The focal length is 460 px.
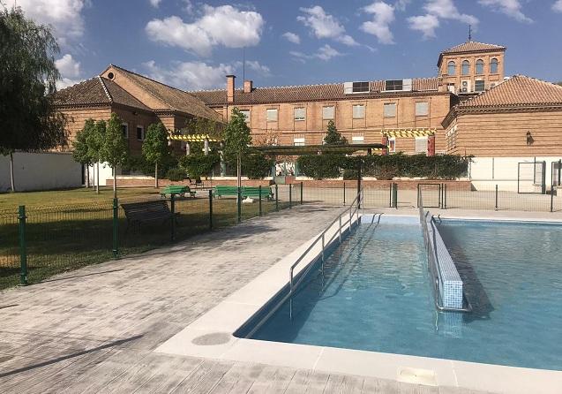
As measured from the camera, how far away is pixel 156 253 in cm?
1087

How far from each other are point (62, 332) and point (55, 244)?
707cm

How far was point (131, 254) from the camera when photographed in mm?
10734

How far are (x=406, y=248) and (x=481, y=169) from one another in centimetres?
2960

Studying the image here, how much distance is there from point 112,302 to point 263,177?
35.0 meters

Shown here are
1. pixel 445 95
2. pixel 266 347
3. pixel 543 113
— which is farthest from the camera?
pixel 445 95

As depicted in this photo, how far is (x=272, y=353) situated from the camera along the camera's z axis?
481 centimetres

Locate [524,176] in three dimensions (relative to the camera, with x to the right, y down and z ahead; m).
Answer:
(20.05, -1.71, 37.88)

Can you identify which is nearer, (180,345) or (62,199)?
(180,345)

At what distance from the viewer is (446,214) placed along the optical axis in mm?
19328

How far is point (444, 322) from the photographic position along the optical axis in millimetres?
6906

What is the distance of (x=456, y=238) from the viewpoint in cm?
1483

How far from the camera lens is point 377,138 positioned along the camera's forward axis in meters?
57.0

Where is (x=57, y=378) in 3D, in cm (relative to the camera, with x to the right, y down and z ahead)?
(-207, 168, 427)

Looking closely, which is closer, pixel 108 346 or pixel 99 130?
pixel 108 346

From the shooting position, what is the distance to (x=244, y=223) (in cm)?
1644

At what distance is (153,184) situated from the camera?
4319cm

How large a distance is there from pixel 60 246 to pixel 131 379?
27.7 feet

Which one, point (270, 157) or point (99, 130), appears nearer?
point (99, 130)

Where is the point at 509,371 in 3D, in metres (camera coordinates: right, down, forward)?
(2.17, 1.65, 4.37)

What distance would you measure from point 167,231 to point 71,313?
8299 mm

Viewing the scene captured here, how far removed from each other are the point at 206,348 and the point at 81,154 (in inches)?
1384

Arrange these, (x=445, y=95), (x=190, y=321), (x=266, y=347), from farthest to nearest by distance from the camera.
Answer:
(x=445, y=95) → (x=190, y=321) → (x=266, y=347)
